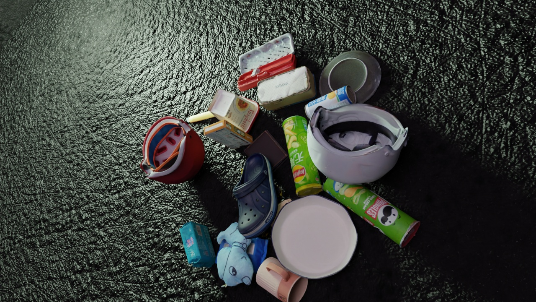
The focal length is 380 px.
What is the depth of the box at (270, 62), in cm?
121.5
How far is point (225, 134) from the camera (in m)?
1.119
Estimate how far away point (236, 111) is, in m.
1.115
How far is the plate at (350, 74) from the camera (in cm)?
106.9
